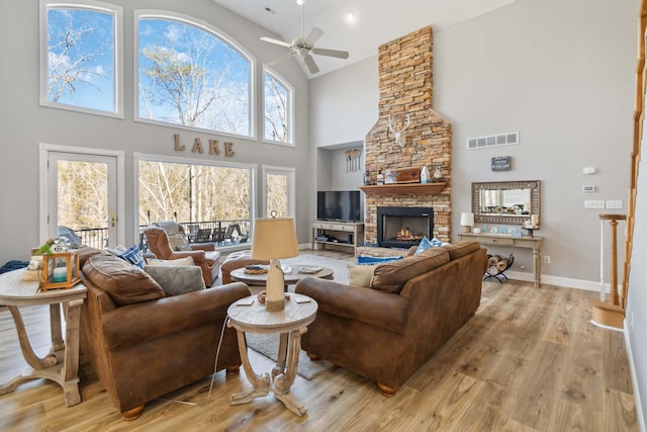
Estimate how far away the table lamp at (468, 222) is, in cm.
535.2
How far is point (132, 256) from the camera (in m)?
2.857
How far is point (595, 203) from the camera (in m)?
4.451
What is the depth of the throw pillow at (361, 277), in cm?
232.6
